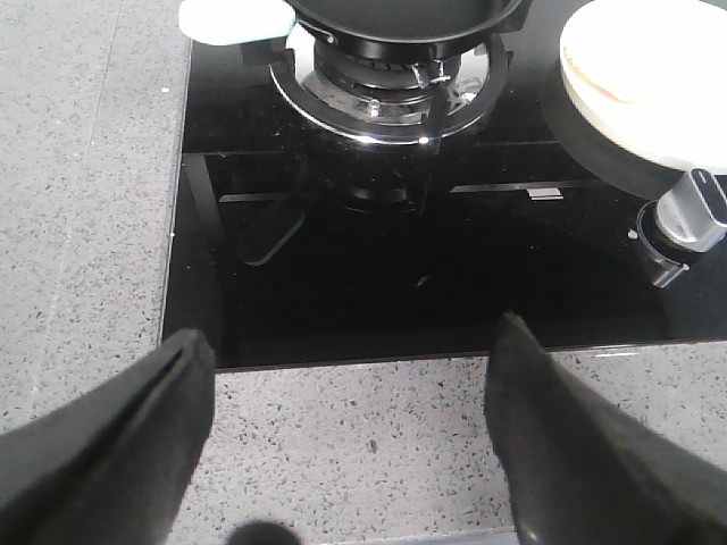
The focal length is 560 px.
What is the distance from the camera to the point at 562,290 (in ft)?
1.076

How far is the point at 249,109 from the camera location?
0.395 metres

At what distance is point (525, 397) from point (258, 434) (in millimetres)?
207

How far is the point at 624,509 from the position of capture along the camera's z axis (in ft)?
0.233

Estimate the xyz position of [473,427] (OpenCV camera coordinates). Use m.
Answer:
(0.055, 0.092, 0.285)

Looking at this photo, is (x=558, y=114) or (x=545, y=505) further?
(x=558, y=114)

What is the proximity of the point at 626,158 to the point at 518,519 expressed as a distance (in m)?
0.344

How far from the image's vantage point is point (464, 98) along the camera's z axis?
0.397 m

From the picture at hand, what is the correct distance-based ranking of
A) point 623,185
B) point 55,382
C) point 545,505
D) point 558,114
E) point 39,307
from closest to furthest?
point 545,505
point 55,382
point 39,307
point 623,185
point 558,114

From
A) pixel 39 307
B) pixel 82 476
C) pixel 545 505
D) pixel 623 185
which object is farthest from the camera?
pixel 623 185

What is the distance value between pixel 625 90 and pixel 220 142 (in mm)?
296

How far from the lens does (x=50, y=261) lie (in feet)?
1.066

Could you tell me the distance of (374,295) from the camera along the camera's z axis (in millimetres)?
320

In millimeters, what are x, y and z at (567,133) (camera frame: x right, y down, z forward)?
(144, -81, 397)

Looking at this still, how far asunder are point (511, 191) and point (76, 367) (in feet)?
0.905

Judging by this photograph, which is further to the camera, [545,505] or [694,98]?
[694,98]

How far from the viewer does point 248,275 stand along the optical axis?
0.323 metres

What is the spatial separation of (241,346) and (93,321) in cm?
8.3

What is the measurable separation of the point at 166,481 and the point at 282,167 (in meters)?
0.292

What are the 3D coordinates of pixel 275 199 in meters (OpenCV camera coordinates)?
(-0.056, -0.031, 0.353)

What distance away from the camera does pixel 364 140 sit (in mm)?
375

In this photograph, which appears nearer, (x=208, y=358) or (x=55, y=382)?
(x=208, y=358)

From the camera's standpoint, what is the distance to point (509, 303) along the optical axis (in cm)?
32.2
